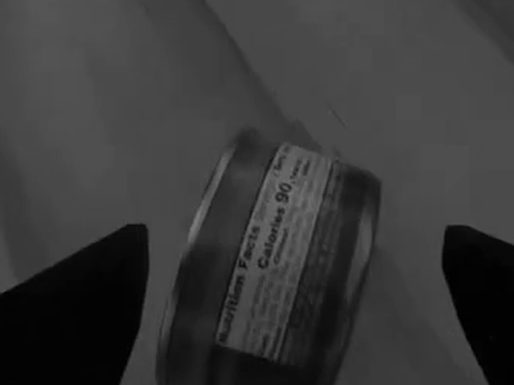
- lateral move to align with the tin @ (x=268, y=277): 0.7 centimeters left
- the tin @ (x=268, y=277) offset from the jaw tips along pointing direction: 0.6 centimeters
